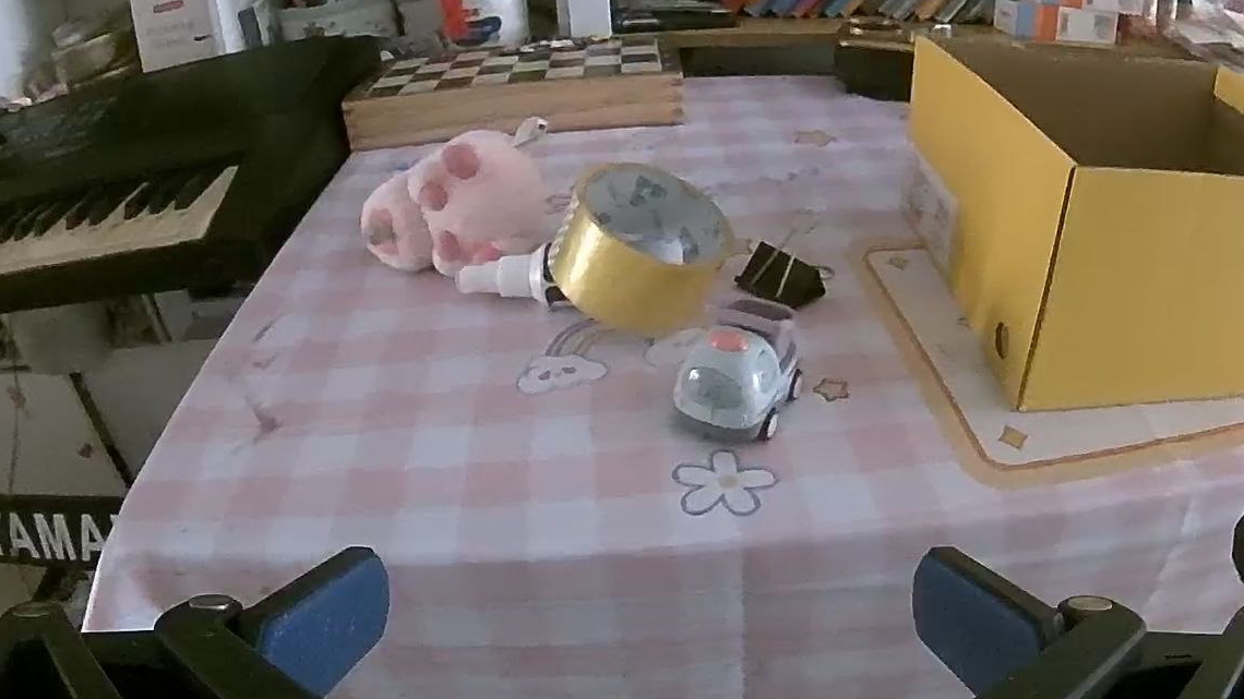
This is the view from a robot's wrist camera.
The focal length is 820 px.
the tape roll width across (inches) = 3.1
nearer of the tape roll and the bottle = tape roll
